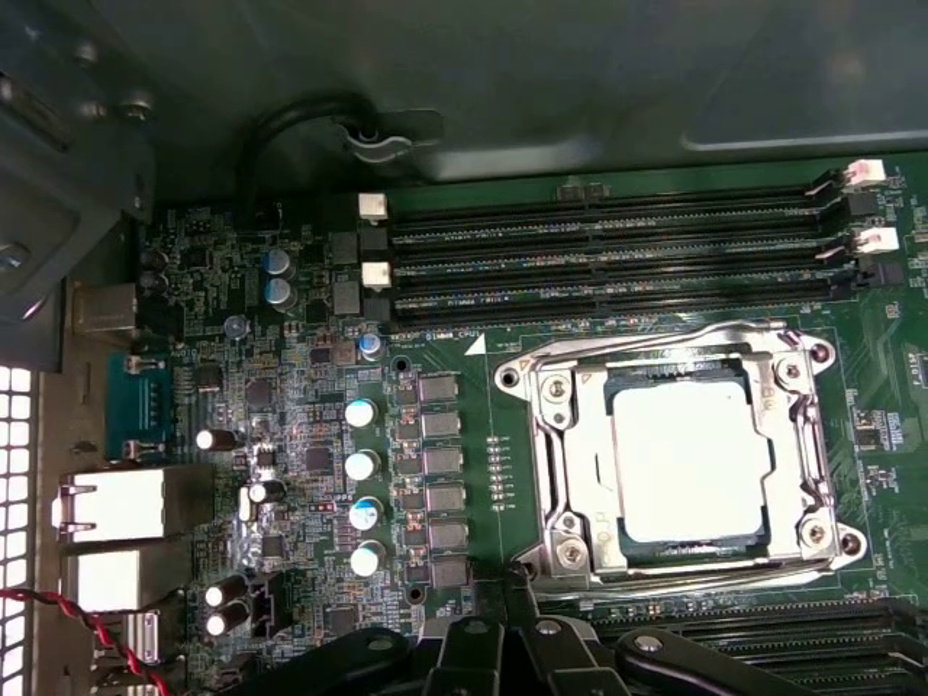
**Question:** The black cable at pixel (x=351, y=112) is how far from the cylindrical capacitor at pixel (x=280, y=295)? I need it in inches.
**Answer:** 2.2

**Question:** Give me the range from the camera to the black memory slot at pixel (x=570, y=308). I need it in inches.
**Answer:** 6.8

